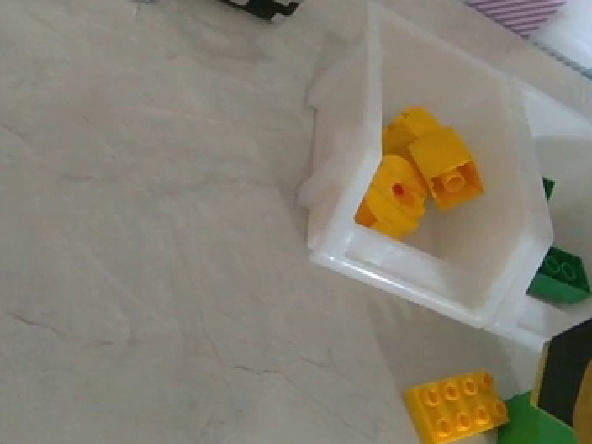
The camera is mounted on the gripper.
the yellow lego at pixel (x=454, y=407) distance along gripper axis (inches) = 7.9
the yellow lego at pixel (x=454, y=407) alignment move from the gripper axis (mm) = right: 122; down: 222
